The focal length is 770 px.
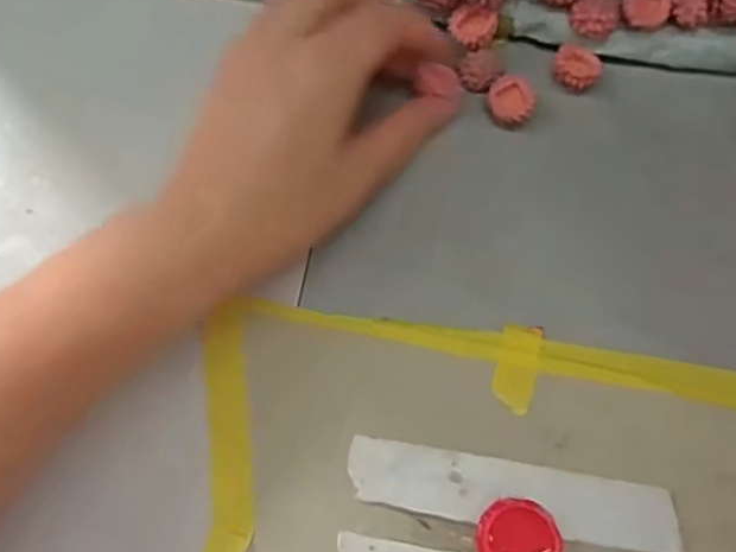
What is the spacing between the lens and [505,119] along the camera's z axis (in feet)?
1.101

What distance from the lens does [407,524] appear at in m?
0.277

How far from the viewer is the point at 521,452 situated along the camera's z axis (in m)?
0.290

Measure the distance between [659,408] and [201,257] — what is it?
178mm

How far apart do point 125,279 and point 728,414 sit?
0.732ft

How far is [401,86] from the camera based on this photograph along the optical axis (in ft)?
1.095

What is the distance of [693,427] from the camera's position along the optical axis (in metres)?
0.295

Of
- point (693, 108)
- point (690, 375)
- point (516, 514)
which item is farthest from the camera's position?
point (693, 108)

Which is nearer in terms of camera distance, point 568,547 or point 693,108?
point 568,547

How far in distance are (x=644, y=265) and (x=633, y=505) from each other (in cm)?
10.1

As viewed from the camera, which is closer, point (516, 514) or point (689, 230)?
point (516, 514)

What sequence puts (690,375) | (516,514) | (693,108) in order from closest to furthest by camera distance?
(516,514) → (690,375) → (693,108)

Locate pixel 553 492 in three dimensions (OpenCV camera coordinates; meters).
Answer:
(0.065, 0.078, 0.282)

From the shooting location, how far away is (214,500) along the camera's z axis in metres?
0.276

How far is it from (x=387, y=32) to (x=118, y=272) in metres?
0.140

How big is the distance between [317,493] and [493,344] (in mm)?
88

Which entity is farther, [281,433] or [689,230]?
[689,230]

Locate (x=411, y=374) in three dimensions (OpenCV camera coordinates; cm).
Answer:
(1.5, 3.7, 29.3)

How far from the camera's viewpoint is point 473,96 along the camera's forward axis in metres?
0.339

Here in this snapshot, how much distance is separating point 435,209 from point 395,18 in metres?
0.078

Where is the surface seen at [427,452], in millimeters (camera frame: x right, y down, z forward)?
(21, 65, 284)

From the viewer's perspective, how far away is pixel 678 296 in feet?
1.072

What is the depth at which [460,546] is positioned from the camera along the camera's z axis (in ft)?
0.904
